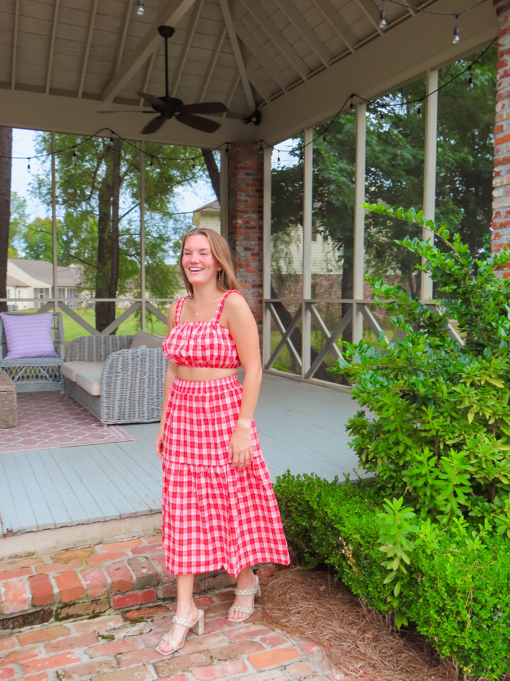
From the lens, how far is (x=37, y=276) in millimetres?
7965

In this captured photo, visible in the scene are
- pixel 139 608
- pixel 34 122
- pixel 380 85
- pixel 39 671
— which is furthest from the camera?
pixel 34 122

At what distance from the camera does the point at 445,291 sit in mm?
2723

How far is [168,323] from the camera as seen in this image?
2434mm

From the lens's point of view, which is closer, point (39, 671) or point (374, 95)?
point (39, 671)

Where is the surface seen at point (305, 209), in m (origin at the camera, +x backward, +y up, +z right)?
(-7.62, 1.67, 0.65)

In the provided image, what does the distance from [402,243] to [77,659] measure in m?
2.12

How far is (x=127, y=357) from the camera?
16.1 feet

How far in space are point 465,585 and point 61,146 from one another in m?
7.67

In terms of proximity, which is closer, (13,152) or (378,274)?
(378,274)

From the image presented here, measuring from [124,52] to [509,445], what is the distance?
286 inches

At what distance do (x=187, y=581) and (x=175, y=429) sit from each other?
583mm

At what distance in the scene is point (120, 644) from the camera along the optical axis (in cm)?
229

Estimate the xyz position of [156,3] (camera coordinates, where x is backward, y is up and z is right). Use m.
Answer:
(-7.33, 4.15, -1.21)

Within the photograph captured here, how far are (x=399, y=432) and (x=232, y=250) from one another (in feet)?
22.4

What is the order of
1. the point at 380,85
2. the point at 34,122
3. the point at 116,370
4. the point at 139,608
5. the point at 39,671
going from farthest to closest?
the point at 34,122, the point at 380,85, the point at 116,370, the point at 139,608, the point at 39,671

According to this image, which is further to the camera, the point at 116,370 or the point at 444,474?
the point at 116,370

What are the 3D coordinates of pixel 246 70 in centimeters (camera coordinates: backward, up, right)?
(-817, 370, -12)

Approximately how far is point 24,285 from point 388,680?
23.1ft

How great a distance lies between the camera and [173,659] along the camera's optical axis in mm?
2172

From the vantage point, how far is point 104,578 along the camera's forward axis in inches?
101

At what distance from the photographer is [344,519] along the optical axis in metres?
2.52

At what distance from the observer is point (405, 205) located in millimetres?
6020
